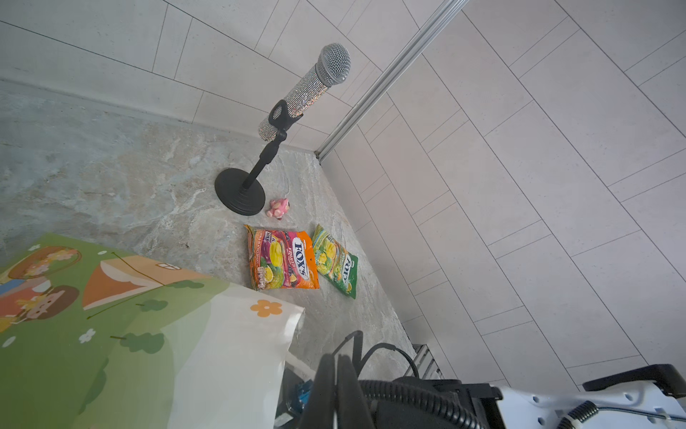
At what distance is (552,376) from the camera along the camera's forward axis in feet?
1.93

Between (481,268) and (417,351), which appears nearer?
(481,268)

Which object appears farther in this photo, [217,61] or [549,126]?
[549,126]

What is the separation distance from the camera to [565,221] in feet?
1.80

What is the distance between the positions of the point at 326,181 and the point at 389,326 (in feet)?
1.58

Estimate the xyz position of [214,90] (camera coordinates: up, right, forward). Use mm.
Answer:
(293, -266, 541)

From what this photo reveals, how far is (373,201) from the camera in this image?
0.84 m

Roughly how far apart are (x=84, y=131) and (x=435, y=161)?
776 mm

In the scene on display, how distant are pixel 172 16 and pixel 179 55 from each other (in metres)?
0.06

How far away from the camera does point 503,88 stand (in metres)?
0.59

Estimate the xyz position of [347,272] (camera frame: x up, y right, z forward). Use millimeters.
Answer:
(-111, 41, 647)

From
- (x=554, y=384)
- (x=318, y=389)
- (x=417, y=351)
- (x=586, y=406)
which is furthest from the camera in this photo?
(x=417, y=351)

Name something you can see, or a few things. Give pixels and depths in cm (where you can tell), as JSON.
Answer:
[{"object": "white paper bag", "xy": [223, 353]}, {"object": "tiny pink toy", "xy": [278, 207], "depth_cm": 57.7}, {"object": "round black stand", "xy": [240, 191], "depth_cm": 53.3}]

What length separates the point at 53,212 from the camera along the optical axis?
1.041ft

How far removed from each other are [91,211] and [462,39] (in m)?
0.87

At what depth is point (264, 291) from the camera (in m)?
0.47

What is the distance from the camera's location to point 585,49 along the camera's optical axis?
506 mm

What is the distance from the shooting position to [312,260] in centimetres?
57.0
